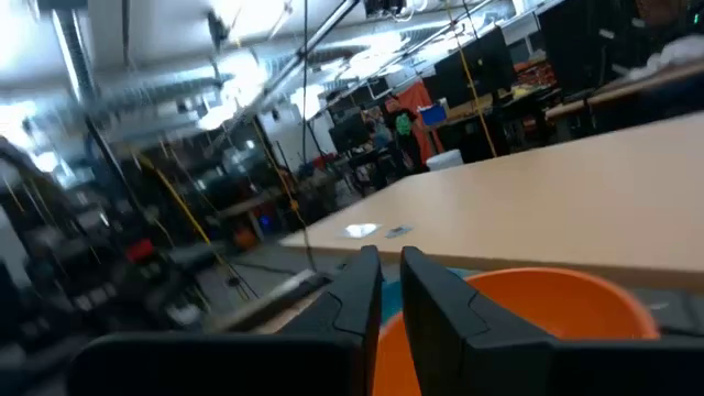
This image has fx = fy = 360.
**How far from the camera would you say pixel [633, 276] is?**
39.1 cm

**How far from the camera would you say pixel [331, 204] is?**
528.9 cm

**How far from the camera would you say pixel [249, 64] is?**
496.5 cm

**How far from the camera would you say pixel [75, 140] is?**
391.0 cm

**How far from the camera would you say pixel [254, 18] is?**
410.0 cm

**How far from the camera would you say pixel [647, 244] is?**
42.3 cm

